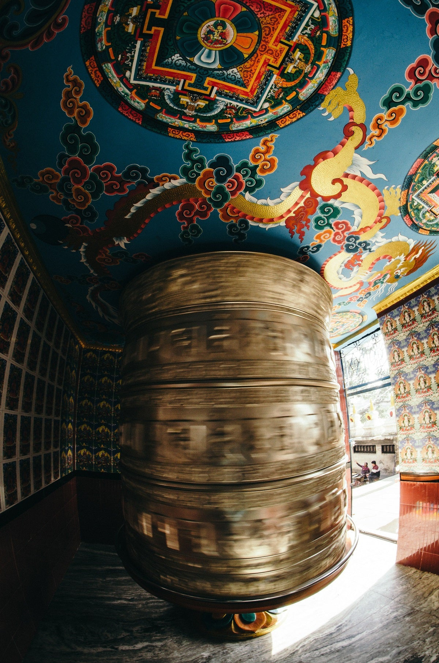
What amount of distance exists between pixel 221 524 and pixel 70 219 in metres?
1.84

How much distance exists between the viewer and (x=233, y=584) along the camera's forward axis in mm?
1424

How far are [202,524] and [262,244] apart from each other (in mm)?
1634

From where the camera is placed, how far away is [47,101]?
1229mm

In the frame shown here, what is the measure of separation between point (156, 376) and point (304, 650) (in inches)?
86.4

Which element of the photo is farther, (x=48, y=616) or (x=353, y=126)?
(x=48, y=616)

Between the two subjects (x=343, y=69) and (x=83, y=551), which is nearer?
(x=343, y=69)

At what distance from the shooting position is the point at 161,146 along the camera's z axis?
4.63ft

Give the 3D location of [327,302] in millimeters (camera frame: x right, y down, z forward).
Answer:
(756, -200, 2100)

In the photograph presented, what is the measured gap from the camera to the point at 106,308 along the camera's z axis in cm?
272

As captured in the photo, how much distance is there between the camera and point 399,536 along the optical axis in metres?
3.11

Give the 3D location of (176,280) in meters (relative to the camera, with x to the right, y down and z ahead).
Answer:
(-0.25, -0.29, 1.71)

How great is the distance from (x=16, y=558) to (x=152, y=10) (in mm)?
2939

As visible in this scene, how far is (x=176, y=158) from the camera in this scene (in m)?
1.46

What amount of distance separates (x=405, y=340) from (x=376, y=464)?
9.59m

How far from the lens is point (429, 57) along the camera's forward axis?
1.17 m

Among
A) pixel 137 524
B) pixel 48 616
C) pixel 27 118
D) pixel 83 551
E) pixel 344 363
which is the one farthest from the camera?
pixel 344 363

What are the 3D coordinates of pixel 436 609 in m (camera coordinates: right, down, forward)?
(1.69, 2.16, 2.33)

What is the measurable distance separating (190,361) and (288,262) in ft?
2.75

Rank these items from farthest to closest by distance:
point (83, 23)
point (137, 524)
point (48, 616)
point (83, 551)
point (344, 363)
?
1. point (344, 363)
2. point (83, 551)
3. point (48, 616)
4. point (137, 524)
5. point (83, 23)

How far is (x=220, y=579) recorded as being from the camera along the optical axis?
1.43m

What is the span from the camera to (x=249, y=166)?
1.51 m

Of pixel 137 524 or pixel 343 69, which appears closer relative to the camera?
pixel 343 69
